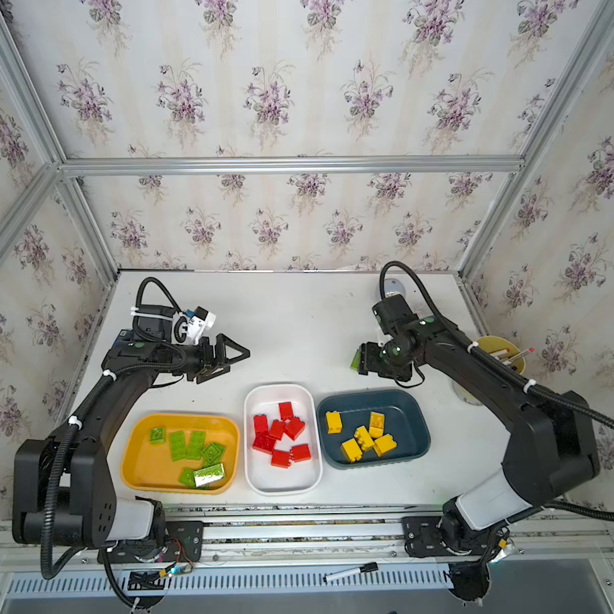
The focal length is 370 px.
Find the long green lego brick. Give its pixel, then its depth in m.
(178, 439), 0.866 m
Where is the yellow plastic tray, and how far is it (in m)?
(147, 466), 0.833 m
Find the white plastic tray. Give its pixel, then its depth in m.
(283, 420), 0.899 m
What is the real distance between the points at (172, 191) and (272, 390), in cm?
65.1
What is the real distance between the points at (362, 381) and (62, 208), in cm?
92.8
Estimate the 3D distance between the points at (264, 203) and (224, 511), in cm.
82.3
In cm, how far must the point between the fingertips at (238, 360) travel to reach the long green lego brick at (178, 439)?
24.8
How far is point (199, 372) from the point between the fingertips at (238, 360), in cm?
10.5
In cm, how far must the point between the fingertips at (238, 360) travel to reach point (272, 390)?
14.8
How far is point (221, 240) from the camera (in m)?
1.204
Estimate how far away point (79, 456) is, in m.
0.418
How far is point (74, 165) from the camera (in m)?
0.987
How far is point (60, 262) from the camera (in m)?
0.995
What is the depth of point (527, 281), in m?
1.021
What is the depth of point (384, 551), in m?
0.738
